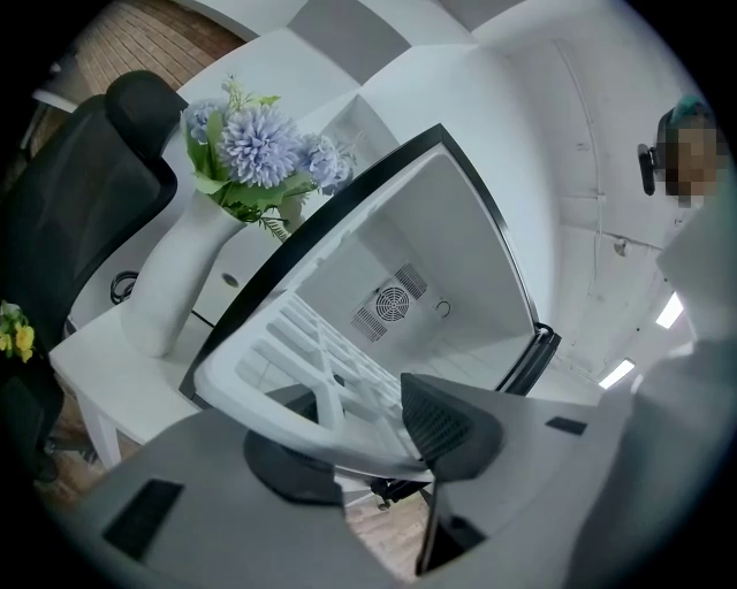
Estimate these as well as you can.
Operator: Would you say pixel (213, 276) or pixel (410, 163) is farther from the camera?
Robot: pixel (213, 276)
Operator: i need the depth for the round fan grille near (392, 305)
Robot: 15.2 in
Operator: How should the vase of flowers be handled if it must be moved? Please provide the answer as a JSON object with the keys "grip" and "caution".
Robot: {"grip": "Hold the vase firmly around its body rather than by the flowers.", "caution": "Keep it upright and move it slowly so that it does not tip over."}
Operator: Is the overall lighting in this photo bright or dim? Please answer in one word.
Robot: Bright
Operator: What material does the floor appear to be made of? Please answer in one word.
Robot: Wood
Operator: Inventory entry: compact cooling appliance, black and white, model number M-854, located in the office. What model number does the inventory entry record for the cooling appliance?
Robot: The inventory entry records the model number as M-854.
